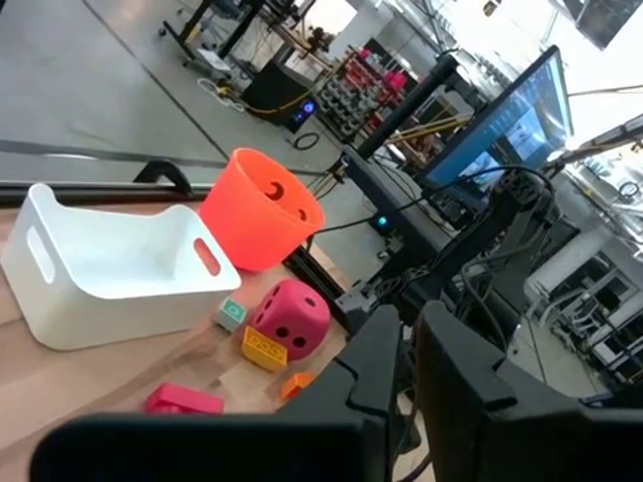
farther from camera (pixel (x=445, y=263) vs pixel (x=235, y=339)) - Pixel (x=445, y=263).
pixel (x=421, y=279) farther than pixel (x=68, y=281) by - 35.2 centimeters.
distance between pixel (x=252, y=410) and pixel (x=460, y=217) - 107.6 centimeters.
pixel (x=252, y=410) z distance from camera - 49.8 centimeters.
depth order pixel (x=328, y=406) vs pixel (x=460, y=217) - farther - Pixel (x=460, y=217).
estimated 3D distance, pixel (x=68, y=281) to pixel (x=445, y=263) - 53.5 centimeters.
